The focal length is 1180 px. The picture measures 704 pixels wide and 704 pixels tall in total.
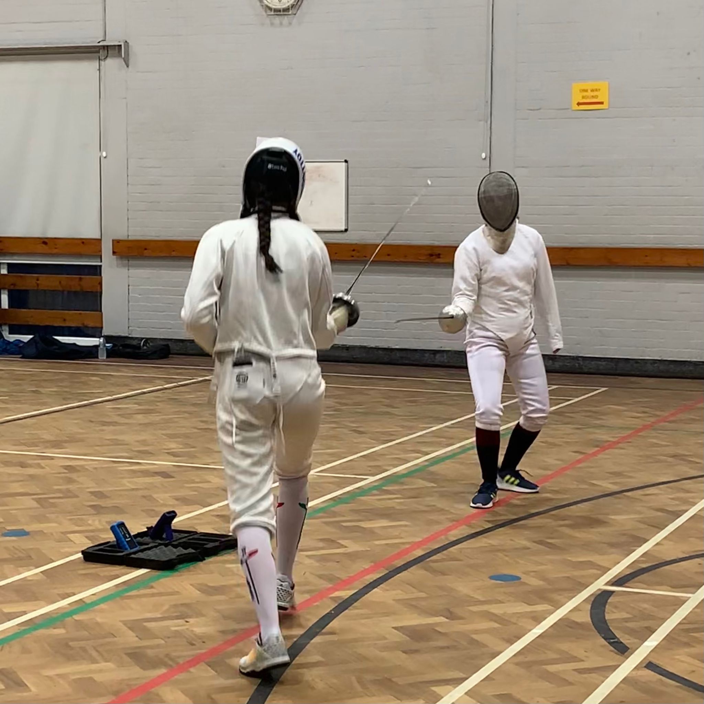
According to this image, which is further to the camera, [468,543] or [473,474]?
[473,474]

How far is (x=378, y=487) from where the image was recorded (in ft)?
18.3

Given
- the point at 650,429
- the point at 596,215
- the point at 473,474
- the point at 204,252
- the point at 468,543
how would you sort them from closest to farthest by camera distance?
1. the point at 204,252
2. the point at 468,543
3. the point at 473,474
4. the point at 650,429
5. the point at 596,215

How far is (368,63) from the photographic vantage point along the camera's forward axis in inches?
416

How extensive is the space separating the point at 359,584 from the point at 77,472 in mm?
2342

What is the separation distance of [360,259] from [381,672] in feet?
25.3

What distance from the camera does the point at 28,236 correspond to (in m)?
11.7

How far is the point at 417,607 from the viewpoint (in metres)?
3.73

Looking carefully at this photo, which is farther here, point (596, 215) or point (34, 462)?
point (596, 215)

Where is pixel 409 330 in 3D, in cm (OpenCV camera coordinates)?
(52, -19, 1075)

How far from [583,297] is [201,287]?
7609 millimetres

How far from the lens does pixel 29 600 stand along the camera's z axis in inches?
149

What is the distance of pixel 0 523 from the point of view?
482 cm

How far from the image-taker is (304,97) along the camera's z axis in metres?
10.8

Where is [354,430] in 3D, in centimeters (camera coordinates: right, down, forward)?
(2, 48, 724)

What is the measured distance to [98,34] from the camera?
37.3 ft

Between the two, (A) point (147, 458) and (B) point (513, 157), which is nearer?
(A) point (147, 458)

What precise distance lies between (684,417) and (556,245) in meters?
2.77

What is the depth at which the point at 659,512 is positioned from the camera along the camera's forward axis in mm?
5070

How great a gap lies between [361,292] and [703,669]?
7.86 metres

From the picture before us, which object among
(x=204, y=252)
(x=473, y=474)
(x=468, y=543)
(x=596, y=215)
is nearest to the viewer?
(x=204, y=252)

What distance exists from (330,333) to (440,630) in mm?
967

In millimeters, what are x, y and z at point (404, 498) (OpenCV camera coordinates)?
(237, 661, 5348)
